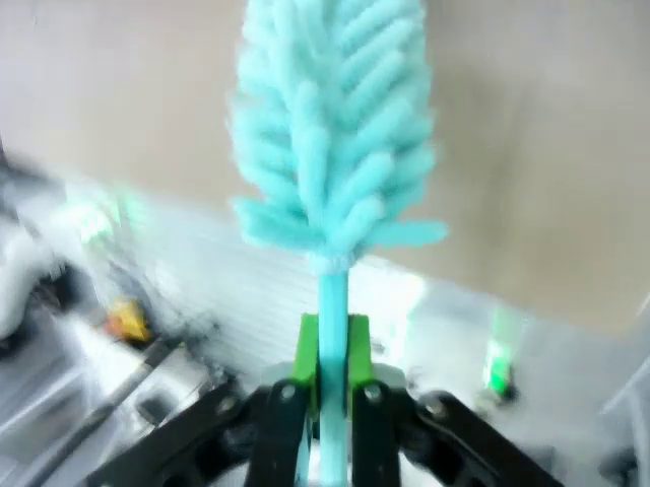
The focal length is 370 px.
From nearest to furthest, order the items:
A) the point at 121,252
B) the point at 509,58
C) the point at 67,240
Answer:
the point at 509,58
the point at 67,240
the point at 121,252

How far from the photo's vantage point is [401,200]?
108 mm

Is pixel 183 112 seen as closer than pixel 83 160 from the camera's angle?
Yes

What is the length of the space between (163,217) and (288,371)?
64.4cm

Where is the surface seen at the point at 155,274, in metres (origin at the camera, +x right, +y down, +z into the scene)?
(-0.383, 0.054, 0.771)

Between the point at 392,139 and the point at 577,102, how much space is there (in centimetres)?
22.4

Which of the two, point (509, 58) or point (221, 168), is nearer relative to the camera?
point (509, 58)

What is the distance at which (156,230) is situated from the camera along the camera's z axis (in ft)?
2.290

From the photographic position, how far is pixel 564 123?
0.228m

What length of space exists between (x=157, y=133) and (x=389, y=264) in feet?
1.007

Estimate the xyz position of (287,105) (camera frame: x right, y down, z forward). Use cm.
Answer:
(-1.1, -4.2, 10.0)

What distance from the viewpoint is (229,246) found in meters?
0.635

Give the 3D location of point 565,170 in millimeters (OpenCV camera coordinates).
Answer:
(193, -64, 245)

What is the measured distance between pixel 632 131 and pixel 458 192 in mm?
164

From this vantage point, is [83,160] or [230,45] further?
[83,160]

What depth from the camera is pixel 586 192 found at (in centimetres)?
24.4

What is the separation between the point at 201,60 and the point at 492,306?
478mm

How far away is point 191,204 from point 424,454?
1.328 feet

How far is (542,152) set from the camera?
0.812 feet

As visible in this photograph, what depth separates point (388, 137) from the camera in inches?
3.86

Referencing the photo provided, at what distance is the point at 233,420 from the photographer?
0.289 feet

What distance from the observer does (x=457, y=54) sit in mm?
238

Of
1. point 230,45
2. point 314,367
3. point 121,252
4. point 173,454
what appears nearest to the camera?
point 173,454
